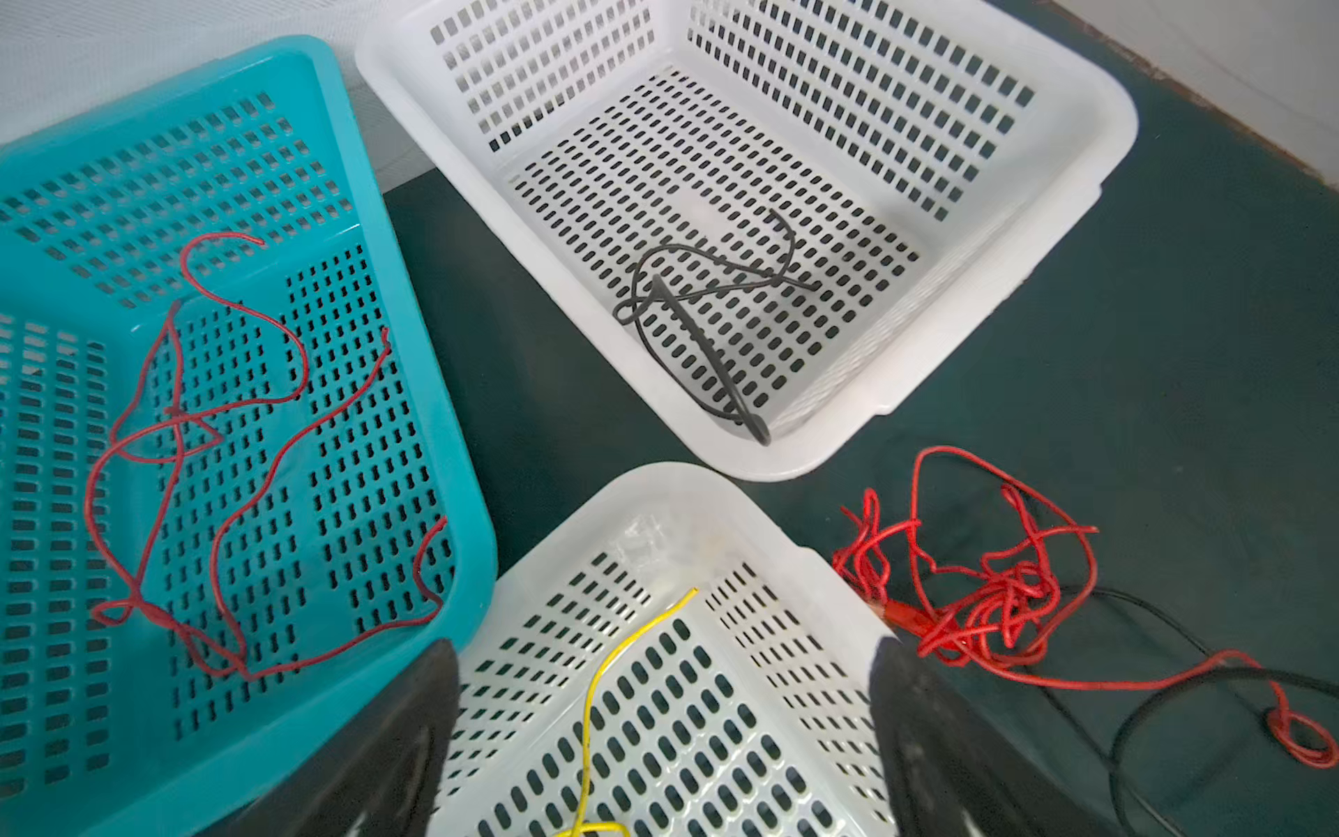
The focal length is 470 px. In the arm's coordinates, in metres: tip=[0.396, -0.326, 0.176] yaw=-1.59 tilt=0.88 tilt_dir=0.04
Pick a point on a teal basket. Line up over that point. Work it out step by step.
Teal basket: at (137, 745)
Going straight down, the gripper lands at: (680, 640)
Error right in the image: about -0.273 m
Error up in the image: about -0.043 m
Image right, in the arm's axes = (cos(yaw), sin(yaw)) = (cos(-1.59), sin(-1.59)) = (-0.019, -1.000)
Image up, in the arm's axes = (-sin(yaw), cos(yaw)) = (1.000, -0.019)
Move = error right * image right + error up * image up = -0.273 * (-0.019, -1.000) + (-0.043) * (1.000, -0.019) = (-0.038, 0.274) m
Target = tip + move = (0.396, -0.326) + (-0.038, 0.274) = (0.358, -0.052) m
Distance to move = sqrt((-0.038)^2 + 0.274^2) = 0.277 m
Lined up already (within 0.02 m)? 0.277 >= 0.02, so no
